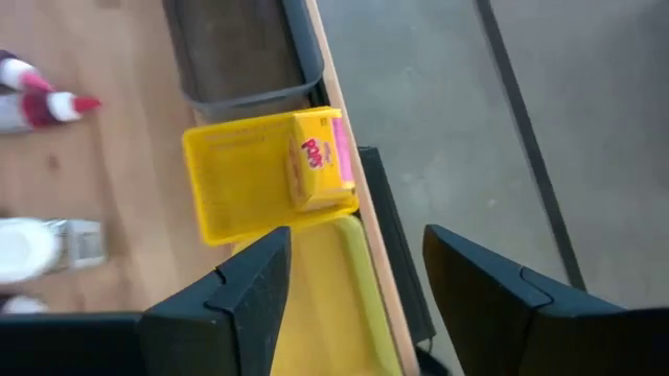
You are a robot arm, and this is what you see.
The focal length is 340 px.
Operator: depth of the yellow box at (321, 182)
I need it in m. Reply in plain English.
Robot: Along the camera's viewing axis, the yellow box at (321, 182) is 0.266 m out.
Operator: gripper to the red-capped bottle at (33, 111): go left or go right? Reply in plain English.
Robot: The side of the gripper that the red-capped bottle at (33, 111) is on is the left.
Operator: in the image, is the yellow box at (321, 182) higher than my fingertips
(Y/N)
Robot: Y.
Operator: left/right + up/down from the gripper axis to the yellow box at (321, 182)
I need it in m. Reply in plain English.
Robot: Aligning the claw with the yellow box at (321, 182) in gripper coordinates takes 0.019 m to the left and 0.036 m down.
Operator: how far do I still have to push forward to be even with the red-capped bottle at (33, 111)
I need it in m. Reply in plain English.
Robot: For the fingertips to be even with the red-capped bottle at (33, 111), the arm must advance 0.225 m.
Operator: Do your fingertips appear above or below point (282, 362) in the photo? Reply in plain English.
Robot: The fingertips appear above point (282, 362) in the photo.
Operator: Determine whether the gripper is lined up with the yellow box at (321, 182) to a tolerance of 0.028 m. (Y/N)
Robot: N
